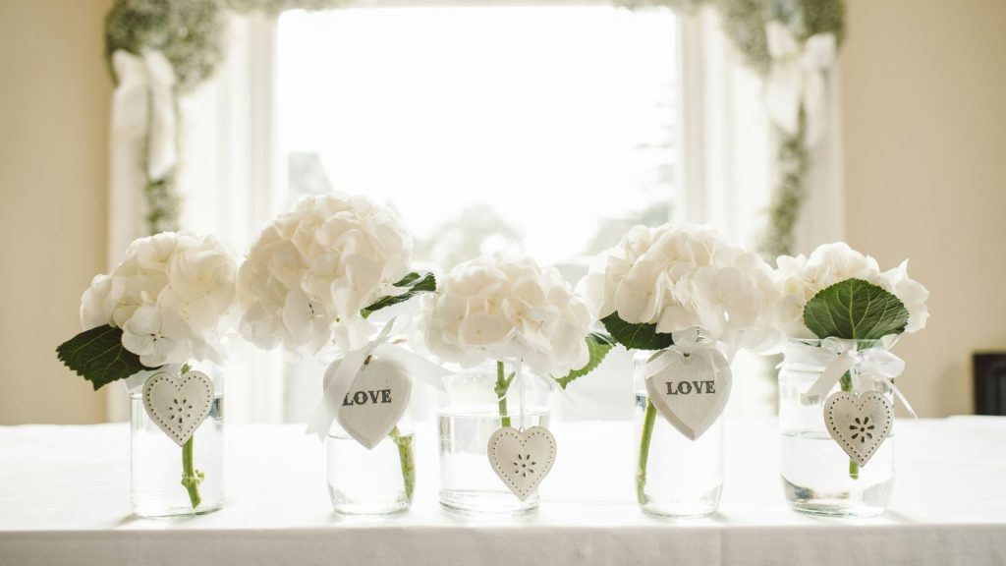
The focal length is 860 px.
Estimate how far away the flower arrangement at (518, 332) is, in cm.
85.7
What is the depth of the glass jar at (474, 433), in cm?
91.3
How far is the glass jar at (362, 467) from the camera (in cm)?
91.8
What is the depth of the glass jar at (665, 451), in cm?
91.2
